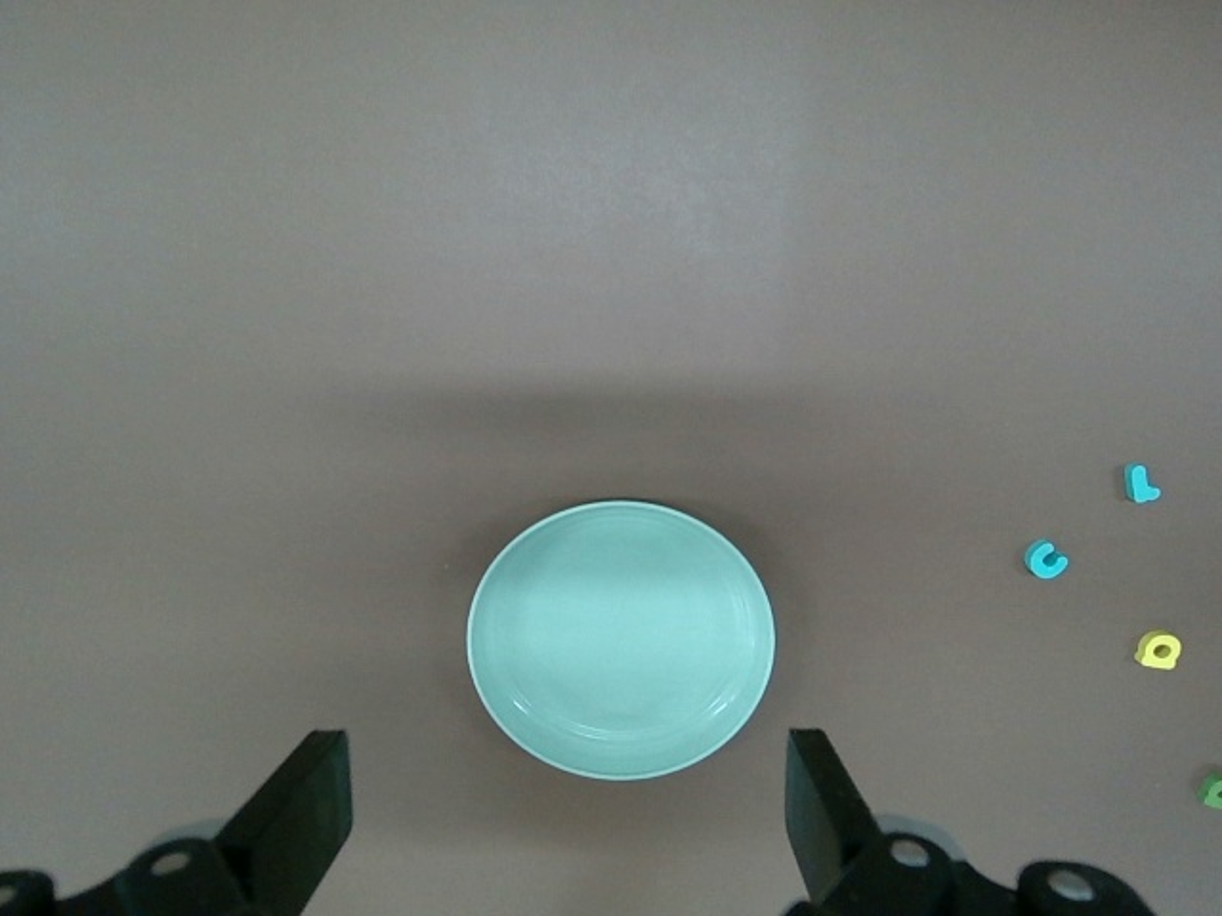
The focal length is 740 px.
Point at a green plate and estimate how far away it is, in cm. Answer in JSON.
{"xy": [621, 640], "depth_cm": 50.0}
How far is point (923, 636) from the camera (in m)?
0.502
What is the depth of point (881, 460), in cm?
47.3
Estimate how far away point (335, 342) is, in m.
0.457
